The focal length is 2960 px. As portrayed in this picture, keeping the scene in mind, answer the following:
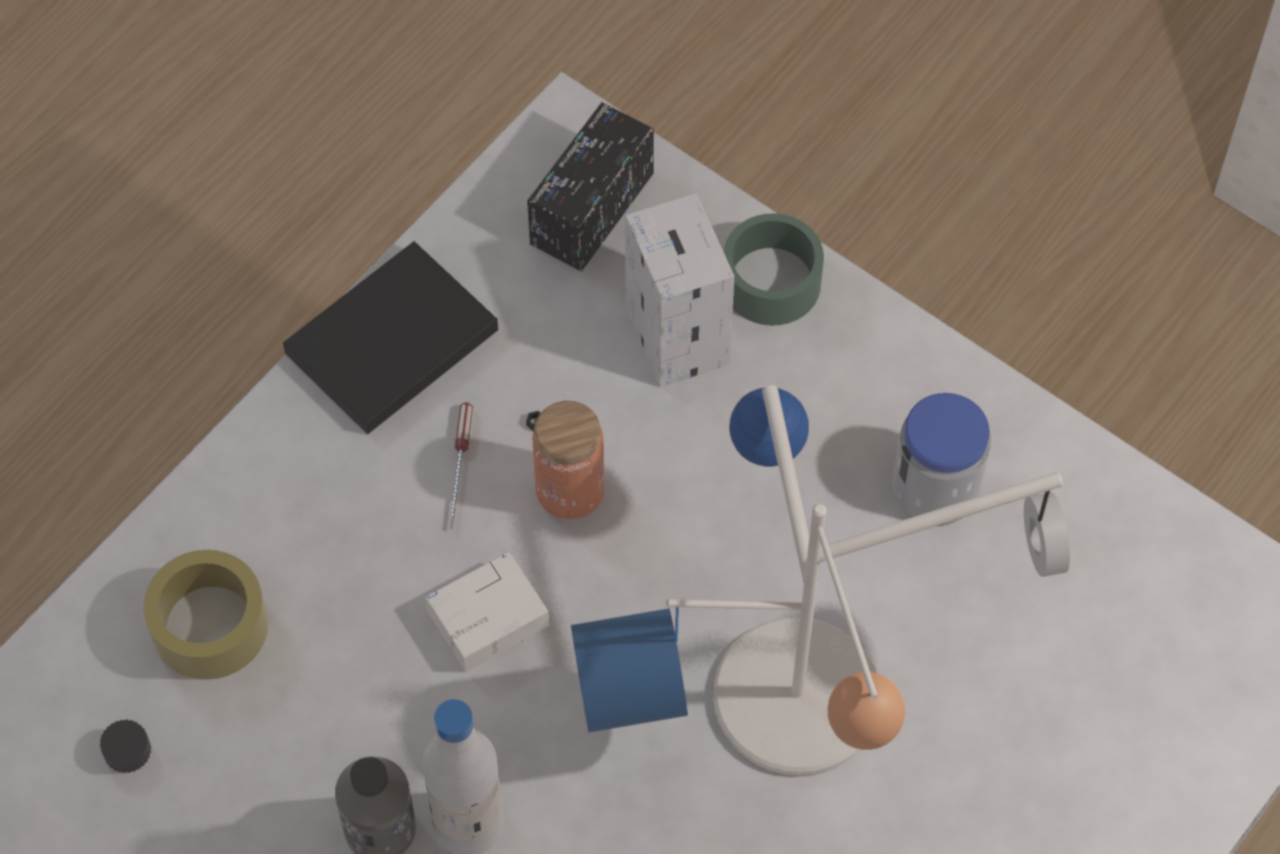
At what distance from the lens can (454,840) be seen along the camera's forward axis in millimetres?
2465

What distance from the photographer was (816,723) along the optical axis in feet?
8.320

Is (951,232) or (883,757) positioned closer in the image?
(883,757)

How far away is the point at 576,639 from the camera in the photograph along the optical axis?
2.417 metres

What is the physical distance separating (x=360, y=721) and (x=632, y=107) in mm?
1439

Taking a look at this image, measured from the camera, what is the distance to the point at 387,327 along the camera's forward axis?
2712 mm

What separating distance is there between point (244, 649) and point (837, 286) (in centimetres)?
65.0

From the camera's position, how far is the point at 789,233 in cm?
274.9

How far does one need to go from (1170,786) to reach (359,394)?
79.7 centimetres

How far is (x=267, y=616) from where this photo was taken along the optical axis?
2594mm

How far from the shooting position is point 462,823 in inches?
95.49

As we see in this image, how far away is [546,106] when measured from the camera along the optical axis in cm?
285.5

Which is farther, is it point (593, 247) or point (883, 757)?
point (593, 247)

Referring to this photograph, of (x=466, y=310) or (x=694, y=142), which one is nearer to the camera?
(x=466, y=310)

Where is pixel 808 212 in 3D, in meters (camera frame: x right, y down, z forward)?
(0.212, -0.270, 3.731)

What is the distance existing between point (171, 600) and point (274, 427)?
0.643 feet

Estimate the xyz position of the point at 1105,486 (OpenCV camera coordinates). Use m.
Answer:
(0.418, 0.053, 2.660)
